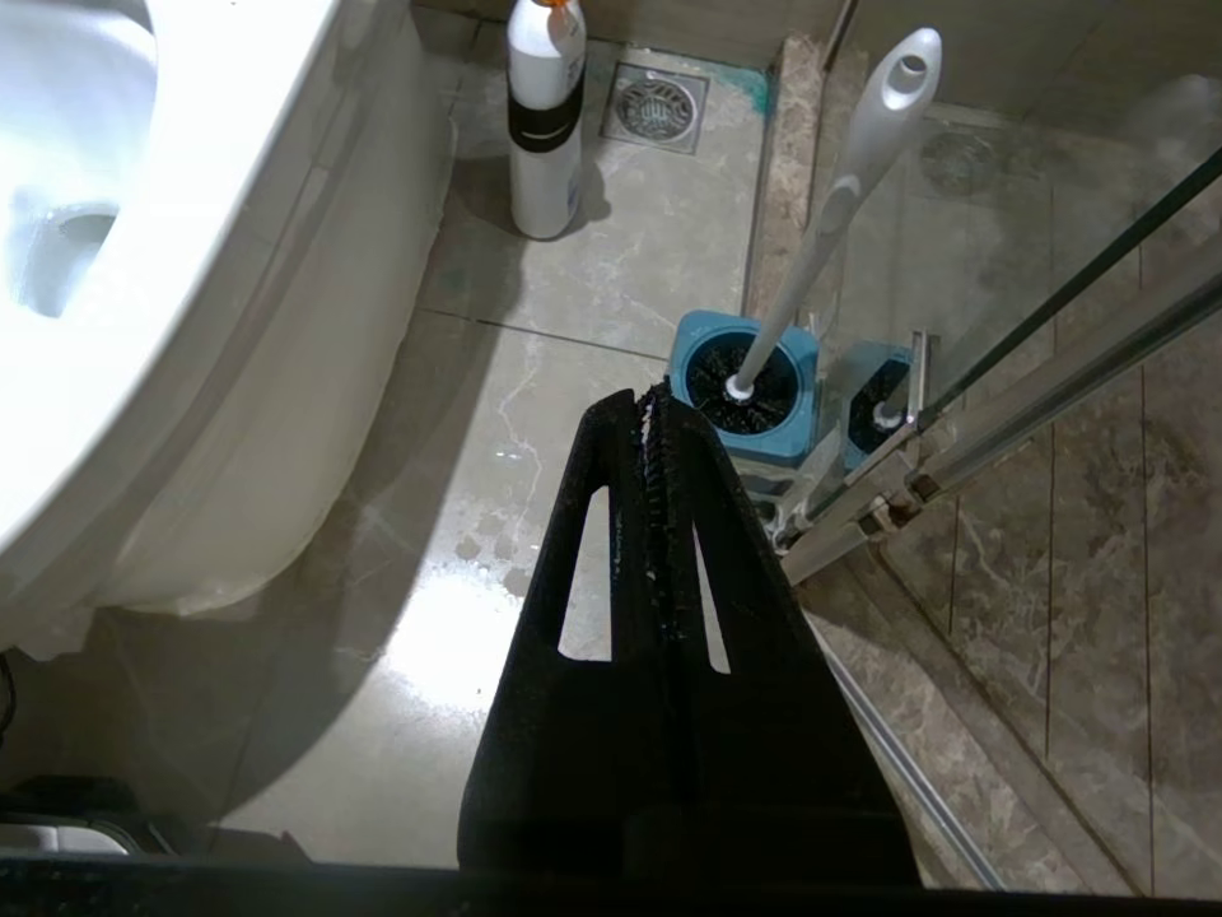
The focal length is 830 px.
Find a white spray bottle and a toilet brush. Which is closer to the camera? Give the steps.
White spray bottle: at (542, 116), depth ≈ 64.5 cm
Toilet brush: at (839, 190), depth ≈ 36.9 cm
Compare the depths: 36.9 < 64.5
Answer: toilet brush
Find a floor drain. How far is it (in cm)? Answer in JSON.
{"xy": [661, 105], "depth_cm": 86.3}
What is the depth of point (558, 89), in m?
0.624
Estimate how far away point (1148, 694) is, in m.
0.654
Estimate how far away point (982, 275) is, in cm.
34.9
